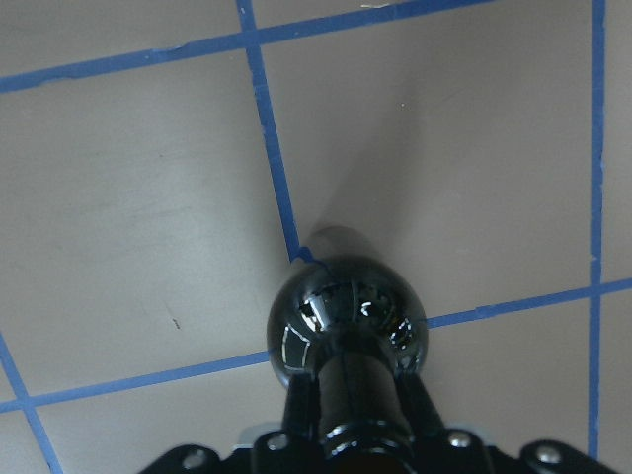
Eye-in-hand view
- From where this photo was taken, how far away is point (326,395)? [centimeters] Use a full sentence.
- The scene depth at point (326,395) is 13.3 cm.
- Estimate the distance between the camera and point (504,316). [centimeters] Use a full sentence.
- The camera sees point (504,316) at a depth of 38.4 cm.
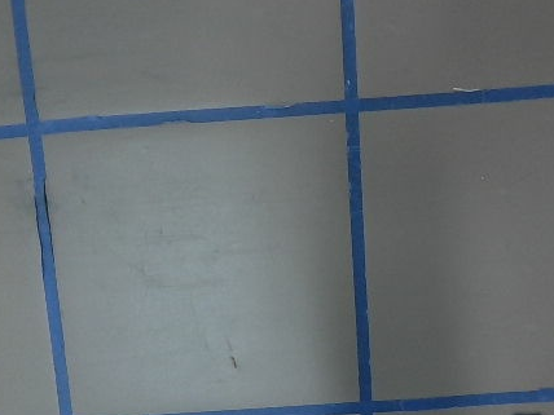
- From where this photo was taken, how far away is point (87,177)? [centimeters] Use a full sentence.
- The scene depth at point (87,177) is 45.9 cm.
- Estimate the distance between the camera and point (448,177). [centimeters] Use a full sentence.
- The camera sees point (448,177) at a depth of 45.6 cm.
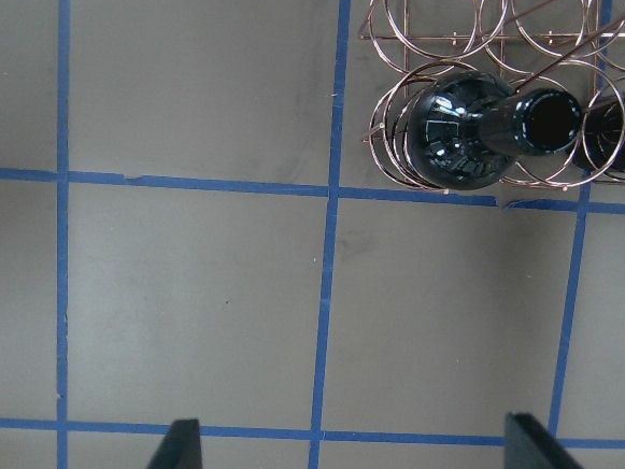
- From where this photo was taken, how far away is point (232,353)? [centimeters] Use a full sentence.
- The scene depth at point (232,353) is 47.5 cm.
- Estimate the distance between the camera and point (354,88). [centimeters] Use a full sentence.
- The camera sees point (354,88) at a depth of 44.8 cm.
